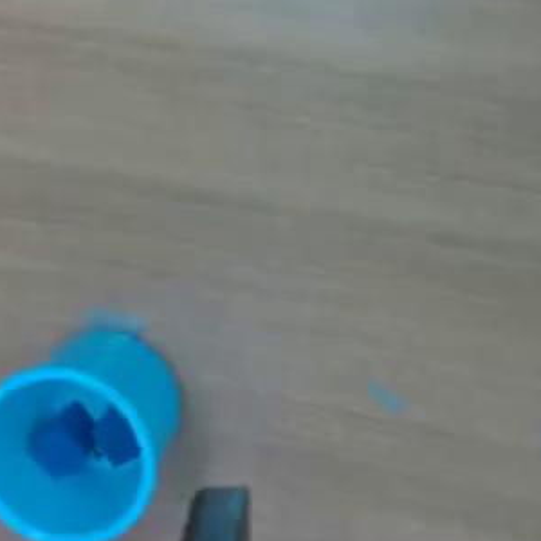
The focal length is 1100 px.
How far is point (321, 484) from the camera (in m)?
0.629
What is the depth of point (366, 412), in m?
0.615
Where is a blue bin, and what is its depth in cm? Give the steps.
Location: (47, 482)
Endpoints: (34, 368), (133, 523)
Span in pixels = sqrt((133 - 34)^2 + (523 - 368)^2) = 184 px
Actual span ≈ 9.4 cm
Distance = focal length * actual span / span in pixels = 1100 * 9.4 / 184 = 56.2 cm
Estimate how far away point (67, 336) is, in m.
0.633
